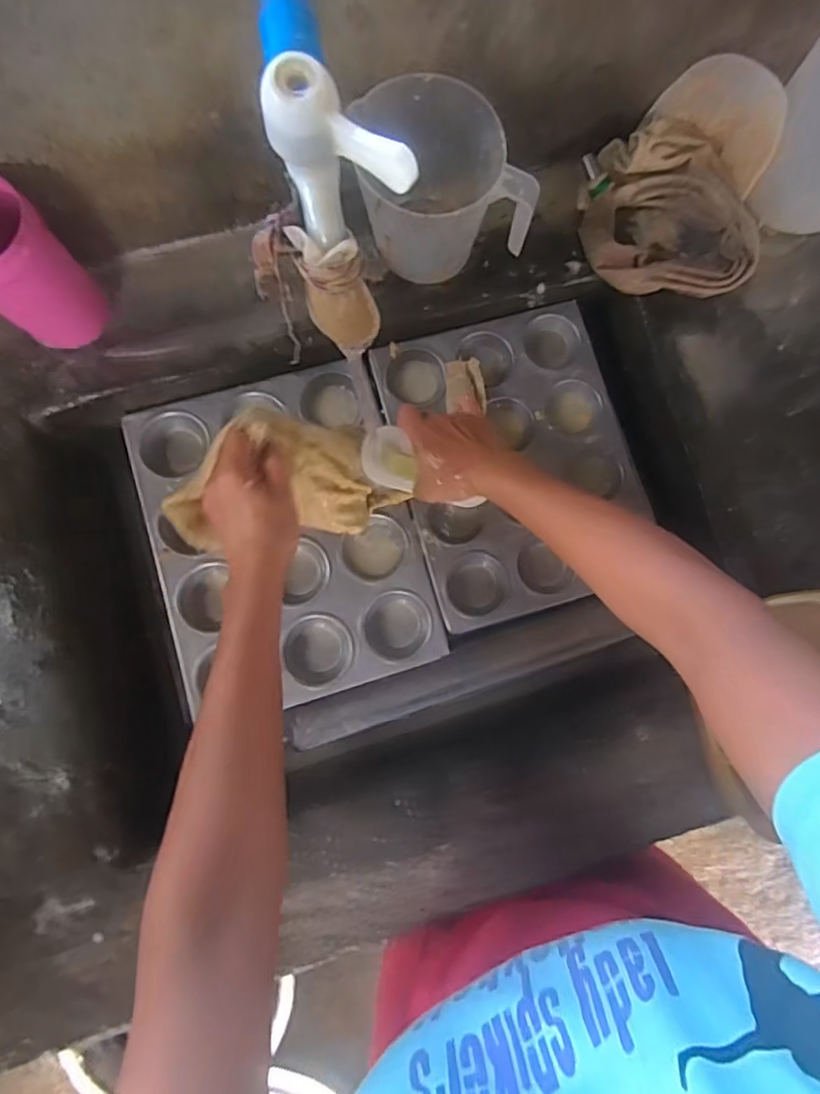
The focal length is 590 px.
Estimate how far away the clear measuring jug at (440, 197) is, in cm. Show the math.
Endpoints: (384, 81), (457, 276)
Real size ~ 19.3 cm
Size in pixels = sqrt((457 - 384)**2 + (276 - 81)**2) = 208 px
Distance from the camera = focal length * real size / size in pixels = 590 * 19.3 / 208 = 54.7 cm
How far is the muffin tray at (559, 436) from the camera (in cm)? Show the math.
Endpoints: (480, 323), (560, 606)
Real size ~ 31.7 cm
Size in pixels = sqrt((560 - 480)**2 + (606 - 323)**2) = 294 px
Distance from the camera = focal length * real size / size in pixels = 590 * 31.7 / 294 = 63.6 cm
